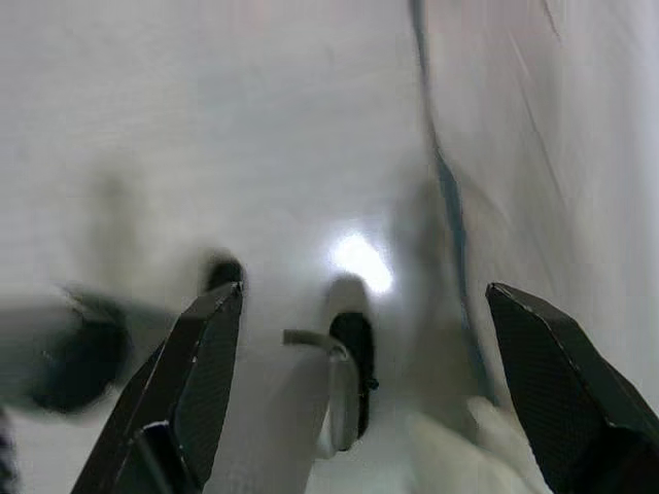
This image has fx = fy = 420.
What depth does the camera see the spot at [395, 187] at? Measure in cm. 61.9 centimetres
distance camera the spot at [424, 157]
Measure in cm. 61.3 centimetres
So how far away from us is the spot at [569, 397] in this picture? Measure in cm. 7.6 centimetres
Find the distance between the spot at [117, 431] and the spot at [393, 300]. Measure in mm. 562 millimetres
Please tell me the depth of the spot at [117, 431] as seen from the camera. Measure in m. 0.067 metres
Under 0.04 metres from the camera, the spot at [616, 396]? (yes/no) no
